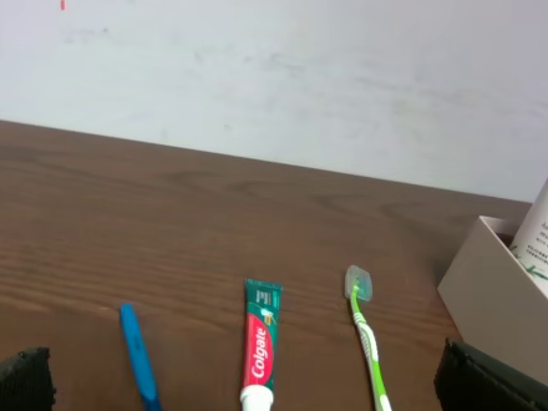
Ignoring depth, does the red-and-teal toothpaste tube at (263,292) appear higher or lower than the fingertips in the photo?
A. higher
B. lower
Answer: A.
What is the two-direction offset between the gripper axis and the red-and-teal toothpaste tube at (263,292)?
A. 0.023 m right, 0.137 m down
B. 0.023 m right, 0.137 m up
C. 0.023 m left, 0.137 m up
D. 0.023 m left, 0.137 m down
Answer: A.
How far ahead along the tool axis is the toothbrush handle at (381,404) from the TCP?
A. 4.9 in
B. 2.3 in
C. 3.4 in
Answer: A.
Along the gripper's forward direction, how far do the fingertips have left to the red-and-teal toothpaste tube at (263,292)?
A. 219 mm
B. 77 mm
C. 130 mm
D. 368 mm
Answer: A.
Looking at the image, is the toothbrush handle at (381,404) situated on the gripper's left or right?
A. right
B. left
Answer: A.
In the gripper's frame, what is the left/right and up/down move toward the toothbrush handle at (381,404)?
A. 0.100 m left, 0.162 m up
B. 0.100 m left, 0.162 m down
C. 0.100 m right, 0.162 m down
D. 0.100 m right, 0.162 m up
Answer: C.
